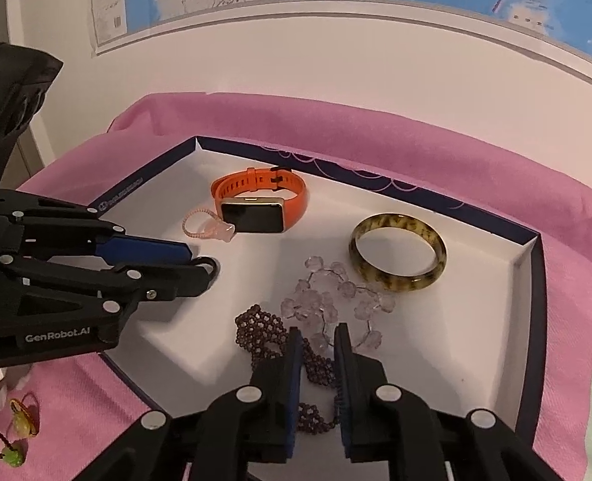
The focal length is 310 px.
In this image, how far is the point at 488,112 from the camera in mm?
213

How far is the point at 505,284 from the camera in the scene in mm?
162

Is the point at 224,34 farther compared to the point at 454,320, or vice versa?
the point at 224,34

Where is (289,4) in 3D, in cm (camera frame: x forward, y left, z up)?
(24.5, 1.1, 23.8)

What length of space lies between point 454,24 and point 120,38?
51.7 cm

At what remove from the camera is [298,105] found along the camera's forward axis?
0.981 ft

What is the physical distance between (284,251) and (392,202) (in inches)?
3.22

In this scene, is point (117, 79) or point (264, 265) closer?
point (264, 265)

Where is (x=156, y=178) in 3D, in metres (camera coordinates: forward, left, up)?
(0.251, 0.124, 0.056)

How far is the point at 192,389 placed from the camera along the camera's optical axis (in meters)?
0.130

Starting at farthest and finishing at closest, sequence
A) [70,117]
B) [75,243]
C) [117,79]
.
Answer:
1. [70,117]
2. [117,79]
3. [75,243]

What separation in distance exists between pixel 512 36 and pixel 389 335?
0.813 feet

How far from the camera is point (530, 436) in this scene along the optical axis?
0.073 meters

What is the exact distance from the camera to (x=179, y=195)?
25.1 centimetres

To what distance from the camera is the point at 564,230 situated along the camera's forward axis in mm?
195

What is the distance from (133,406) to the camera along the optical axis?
0.399ft

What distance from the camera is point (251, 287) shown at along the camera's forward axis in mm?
174

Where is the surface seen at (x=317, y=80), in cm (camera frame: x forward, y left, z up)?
(28.7, -2.0, 16.5)

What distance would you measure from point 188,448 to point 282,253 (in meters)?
0.140

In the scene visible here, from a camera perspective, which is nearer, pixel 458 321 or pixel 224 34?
pixel 458 321

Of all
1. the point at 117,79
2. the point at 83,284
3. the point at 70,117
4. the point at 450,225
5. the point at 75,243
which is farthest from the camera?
the point at 70,117

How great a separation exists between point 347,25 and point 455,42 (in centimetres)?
10.0

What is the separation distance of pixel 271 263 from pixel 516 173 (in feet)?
0.706
